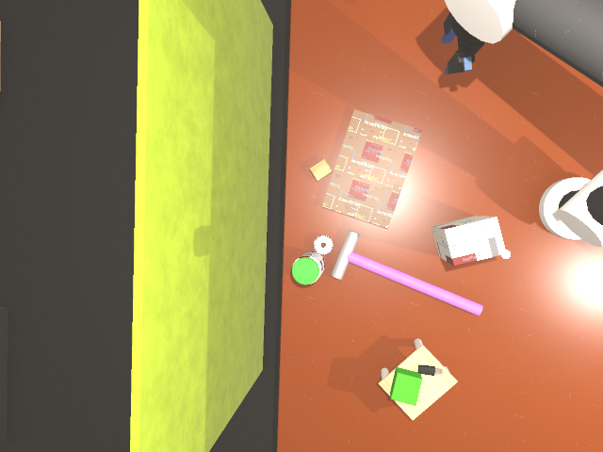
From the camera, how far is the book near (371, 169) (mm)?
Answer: about 1042 millimetres
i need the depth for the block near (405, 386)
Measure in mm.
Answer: about 949 millimetres
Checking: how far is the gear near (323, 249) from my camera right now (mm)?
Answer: about 1058 millimetres
